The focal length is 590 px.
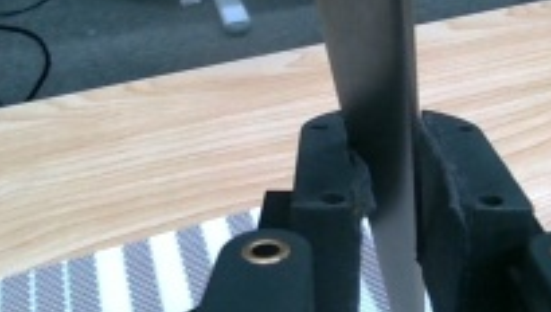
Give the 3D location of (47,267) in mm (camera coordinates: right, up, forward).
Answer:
(-94, -46, 254)

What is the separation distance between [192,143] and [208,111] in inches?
1.01

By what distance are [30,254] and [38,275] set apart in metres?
0.012

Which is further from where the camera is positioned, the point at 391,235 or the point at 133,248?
the point at 133,248

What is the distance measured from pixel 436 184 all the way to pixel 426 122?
15mm

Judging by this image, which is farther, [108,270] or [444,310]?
[108,270]

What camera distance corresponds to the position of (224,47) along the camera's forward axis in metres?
1.431

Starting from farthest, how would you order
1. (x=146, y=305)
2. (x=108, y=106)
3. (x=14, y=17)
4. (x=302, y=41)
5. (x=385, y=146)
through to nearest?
(x=14, y=17)
(x=302, y=41)
(x=108, y=106)
(x=146, y=305)
(x=385, y=146)

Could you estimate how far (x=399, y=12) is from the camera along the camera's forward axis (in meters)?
0.080

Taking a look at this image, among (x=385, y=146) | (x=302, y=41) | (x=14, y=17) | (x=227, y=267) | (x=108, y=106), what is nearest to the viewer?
(x=227, y=267)

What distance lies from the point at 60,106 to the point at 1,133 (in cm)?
3.2

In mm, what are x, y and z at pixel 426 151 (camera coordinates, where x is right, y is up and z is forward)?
(24, 1, 93)

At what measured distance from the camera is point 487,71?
0.338 meters

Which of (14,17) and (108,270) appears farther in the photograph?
(14,17)

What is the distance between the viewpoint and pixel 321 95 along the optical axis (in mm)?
326

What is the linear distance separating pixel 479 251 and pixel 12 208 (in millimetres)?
249

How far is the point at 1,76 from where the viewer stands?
136.7cm

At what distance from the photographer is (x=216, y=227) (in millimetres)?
264

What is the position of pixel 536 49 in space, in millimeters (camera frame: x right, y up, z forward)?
(164, 67, 351)

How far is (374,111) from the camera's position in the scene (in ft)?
0.298

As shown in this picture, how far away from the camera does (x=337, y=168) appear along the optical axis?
0.087 metres

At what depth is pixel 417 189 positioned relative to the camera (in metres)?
0.096

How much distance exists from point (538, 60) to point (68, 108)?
275 mm
